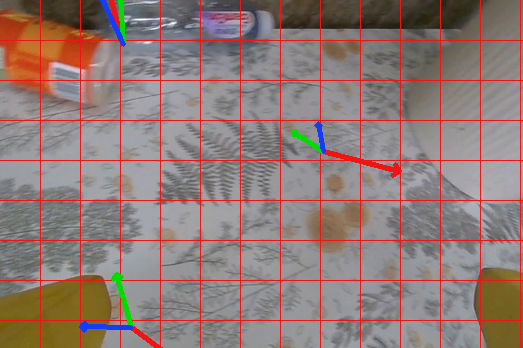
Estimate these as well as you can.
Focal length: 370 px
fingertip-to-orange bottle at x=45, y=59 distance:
27.7 cm
